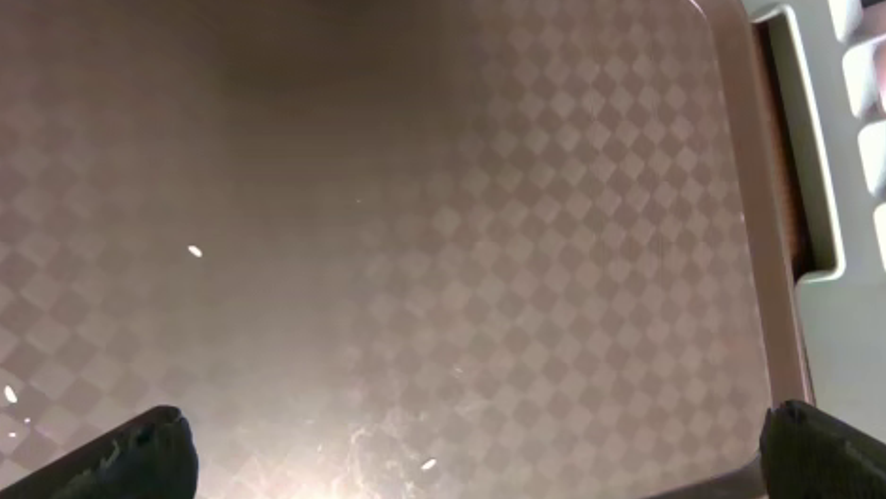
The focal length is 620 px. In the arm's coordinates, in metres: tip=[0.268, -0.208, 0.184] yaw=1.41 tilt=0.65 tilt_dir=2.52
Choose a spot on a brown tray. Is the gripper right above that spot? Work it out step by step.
Brown tray: at (331, 193)
Spot straight below the gripper: (334, 342)
Offset right in the image ≈ -0.004 m
Offset up in the image ≈ 0.066 m
Image right, in the arm's axes = (cos(yaw), sin(yaw)) = (cos(1.41), sin(1.41)) = (0.160, 0.987)
Image up, in the arm's axes = (-sin(yaw), cos(yaw)) = (-0.987, 0.160)
Move = offset right × image right + offset up × image up = -0.004 × (0.160, 0.987) + 0.066 × (-0.987, 0.160) = (-0.066, 0.007) m
Target = tip + move = (0.268, -0.208) + (-0.066, 0.007) = (0.202, -0.201) m
Distance to move = √((-0.066)² + 0.007²) = 0.066 m
Lined up (within 0.02 m)? 0.066 ≥ 0.02, so no
